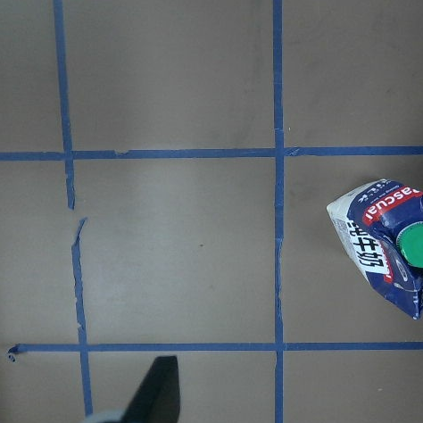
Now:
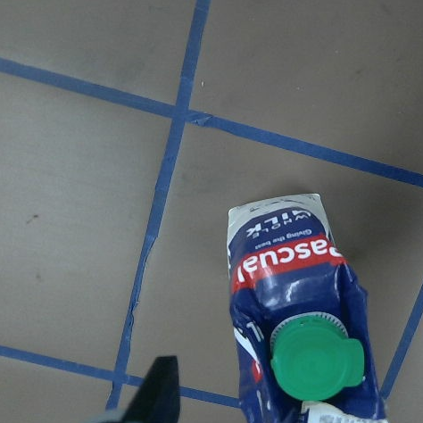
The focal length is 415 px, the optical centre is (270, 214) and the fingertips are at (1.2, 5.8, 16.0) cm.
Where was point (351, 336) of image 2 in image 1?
out of view
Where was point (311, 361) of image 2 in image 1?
[421, 245]
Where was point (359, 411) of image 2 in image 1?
out of view
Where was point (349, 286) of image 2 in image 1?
out of view
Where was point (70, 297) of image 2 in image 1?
[235, 296]
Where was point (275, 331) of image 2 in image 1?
[398, 236]
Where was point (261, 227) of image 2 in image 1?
[367, 195]
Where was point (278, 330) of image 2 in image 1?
[400, 235]
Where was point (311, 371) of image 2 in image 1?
out of view
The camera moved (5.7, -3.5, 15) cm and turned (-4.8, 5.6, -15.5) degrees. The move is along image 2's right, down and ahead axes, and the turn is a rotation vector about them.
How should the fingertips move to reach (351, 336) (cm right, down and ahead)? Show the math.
In image 1: out of view, so can't triangulate
Estimated depth ≈ 16.6 cm
Right of the camera = (x - centre x) * depth / focal length = (351 - 270) * 16.6 / 415 = 3.2 cm
Down from the camera = (y - centre y) * depth / focal length = (336 - 214) * 16.6 / 415 = 4.9 cm
Offset = (right, down, depth) - fingertips = (3.2, 4.9, 16.6) - (1.2, 5.8, 16.0) = (2.0, -0.9, 0.6) cm
Would the fingertips close on that exact spot? maybe
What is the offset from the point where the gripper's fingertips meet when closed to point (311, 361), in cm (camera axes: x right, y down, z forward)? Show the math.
In image 1: (421, 245)
Lens distortion: small
With the camera's turn undone = (421, 245) rotated by (4.8, -5.6, 15.5) degrees = (368, 243)
Parallax in y = 243 - 361 = -118 px
Pixels from centre = 243 - 214 = 29 px
Depth = (focal length * move down - pixels from centre * move ahead) / parallax = (415 * (-3.5) - 29 * 15) / (-118) = (-1452.5 - 435) / (-118) = -1887.5 / (-118) = 16.0 cm
Right of the camera = (x - centre x) * depth / focal length = (311 - 270) * 16.0 / 415 = 1.6 cm
Down from the camera = (y - centre y) * depth / focal length = (361 - 214) * 16.0 / 415 = 5.7 cm
Offset = (right, down, depth) - fingertips = (1.6, 5.7, 16.0) - (1.2, 5.8, 16.0) = (0.4, -0.1, 0.0) cm
Would the fingertips close on that exact spot? yes
